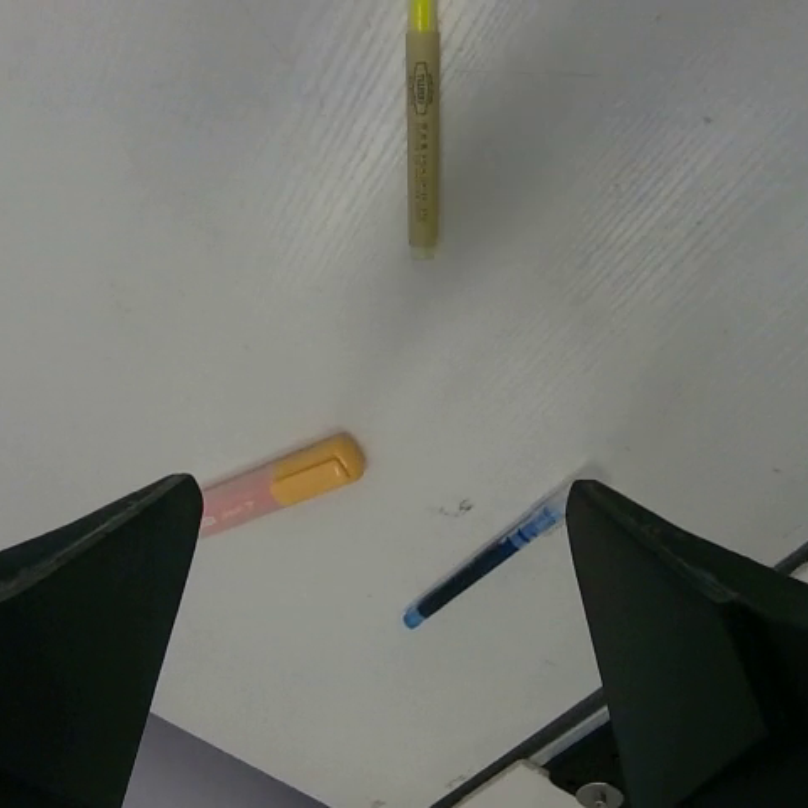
forward TCP travel left to the yellowish highlighter pen:
17.5 cm
left or right from the gripper to the yellowish highlighter pen:
right
Euclidean distance to the yellow highlighter @ (325, 467) from fingertips:
17.3 cm
